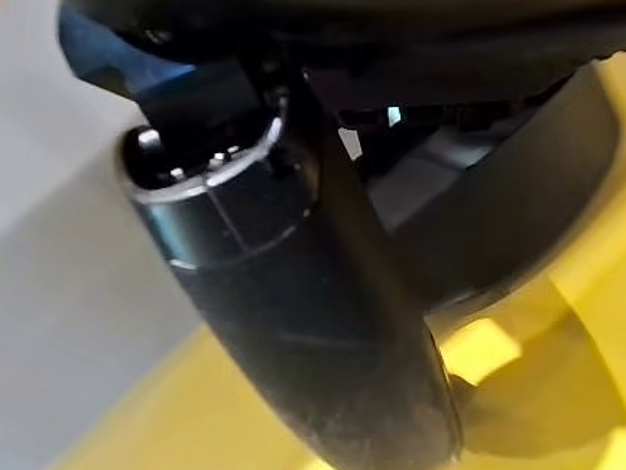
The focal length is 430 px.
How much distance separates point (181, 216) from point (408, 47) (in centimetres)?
3.7

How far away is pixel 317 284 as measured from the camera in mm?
65

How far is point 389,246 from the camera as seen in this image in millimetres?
74

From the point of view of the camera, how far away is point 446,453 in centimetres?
9.2

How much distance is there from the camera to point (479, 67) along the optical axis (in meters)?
0.06

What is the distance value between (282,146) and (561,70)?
4.4 centimetres

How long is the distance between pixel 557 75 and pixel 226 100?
2.00 inches

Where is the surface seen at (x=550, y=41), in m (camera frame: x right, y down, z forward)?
(0.031, -0.025, 0.053)

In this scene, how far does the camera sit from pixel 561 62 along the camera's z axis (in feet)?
0.19

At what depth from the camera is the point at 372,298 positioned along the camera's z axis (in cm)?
7.0

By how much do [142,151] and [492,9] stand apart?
5.0 cm

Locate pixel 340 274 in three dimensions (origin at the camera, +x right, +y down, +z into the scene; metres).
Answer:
(0.004, 0.006, 0.066)

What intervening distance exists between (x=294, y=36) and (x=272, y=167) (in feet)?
0.05

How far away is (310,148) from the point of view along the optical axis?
6.1cm

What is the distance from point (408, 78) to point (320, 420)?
60mm

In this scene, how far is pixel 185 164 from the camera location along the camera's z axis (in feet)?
0.21

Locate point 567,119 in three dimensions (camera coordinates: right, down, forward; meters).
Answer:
(0.090, -0.041, 0.144)

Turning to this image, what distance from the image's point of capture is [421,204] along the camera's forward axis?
0.14 meters
